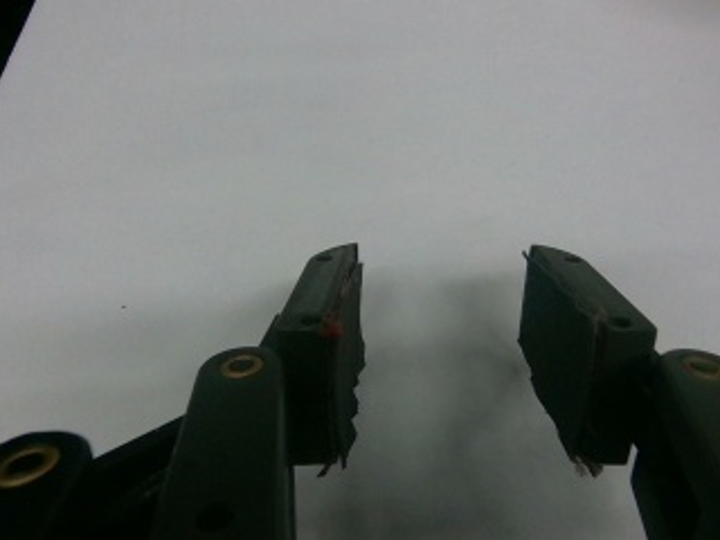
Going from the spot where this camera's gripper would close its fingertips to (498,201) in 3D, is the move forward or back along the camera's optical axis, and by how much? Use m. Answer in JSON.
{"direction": "forward", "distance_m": 0.030}

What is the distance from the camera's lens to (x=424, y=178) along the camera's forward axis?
0.148 metres

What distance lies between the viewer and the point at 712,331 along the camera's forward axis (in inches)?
4.29

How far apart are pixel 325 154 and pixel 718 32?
6.23 inches

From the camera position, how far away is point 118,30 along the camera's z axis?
198mm

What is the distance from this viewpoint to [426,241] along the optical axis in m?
0.137

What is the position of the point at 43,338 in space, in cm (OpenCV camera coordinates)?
(-8.0, 1.7, 12.9)

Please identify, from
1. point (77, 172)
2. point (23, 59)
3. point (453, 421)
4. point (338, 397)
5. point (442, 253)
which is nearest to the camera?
point (338, 397)

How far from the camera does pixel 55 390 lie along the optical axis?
12.2 centimetres

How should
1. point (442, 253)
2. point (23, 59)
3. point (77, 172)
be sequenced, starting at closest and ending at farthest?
1. point (442, 253)
2. point (77, 172)
3. point (23, 59)

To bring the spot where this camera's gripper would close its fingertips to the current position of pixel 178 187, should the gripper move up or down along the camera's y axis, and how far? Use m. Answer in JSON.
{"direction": "up", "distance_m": 0.032}

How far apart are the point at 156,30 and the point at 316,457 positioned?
18.6 cm

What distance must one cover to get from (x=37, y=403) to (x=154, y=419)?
0.029 metres

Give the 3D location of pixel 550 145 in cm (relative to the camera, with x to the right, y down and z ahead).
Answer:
(6.1, -4.0, 15.2)

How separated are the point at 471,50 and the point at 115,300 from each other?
0.145m

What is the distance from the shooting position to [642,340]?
6.6cm

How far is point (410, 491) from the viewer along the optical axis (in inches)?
4.12

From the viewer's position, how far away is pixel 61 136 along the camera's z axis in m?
0.169

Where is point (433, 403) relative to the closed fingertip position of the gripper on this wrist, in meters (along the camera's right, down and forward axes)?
(-0.001, 0.024, 0.002)

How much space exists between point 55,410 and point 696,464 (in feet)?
0.423

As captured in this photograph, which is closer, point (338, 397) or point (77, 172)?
point (338, 397)

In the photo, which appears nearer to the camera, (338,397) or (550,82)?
(338,397)

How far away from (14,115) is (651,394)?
8.12 inches

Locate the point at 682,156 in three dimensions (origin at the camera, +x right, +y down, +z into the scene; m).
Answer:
(0.102, -0.036, 0.145)

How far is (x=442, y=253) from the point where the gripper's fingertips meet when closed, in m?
0.026

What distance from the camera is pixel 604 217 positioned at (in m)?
0.136
